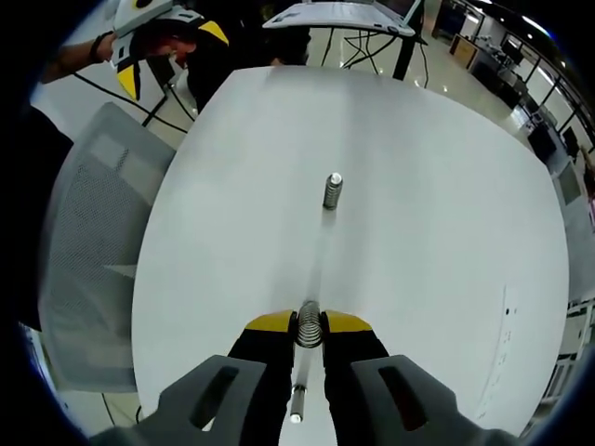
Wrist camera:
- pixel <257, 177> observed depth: 24.1 cm
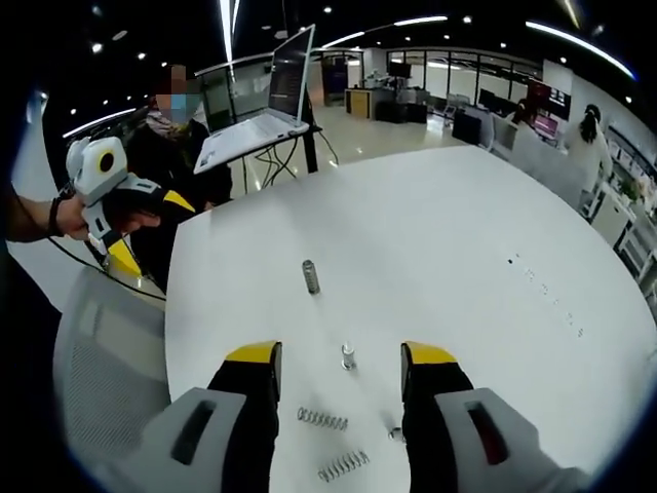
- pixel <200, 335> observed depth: 25.0 cm
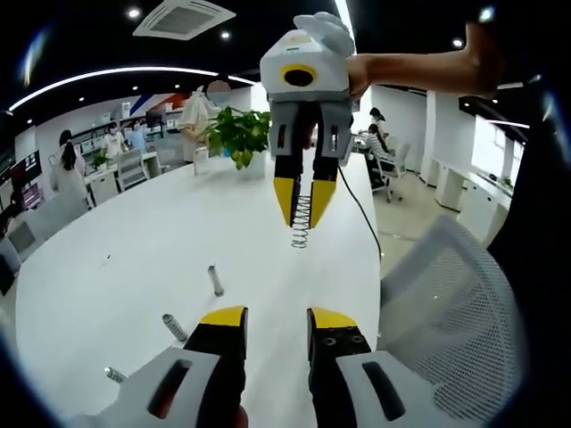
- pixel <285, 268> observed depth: 33.7 cm
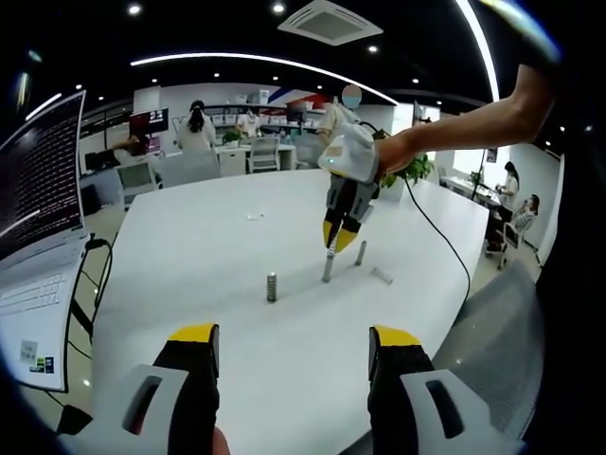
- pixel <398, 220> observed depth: 68.6 cm
